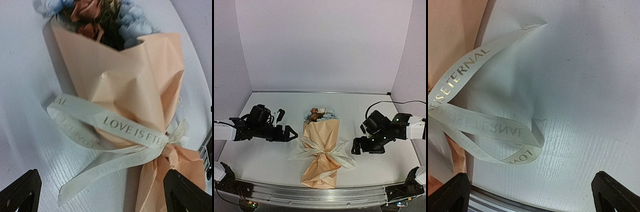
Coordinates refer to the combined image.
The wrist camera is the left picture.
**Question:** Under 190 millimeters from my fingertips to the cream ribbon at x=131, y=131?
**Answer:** Yes

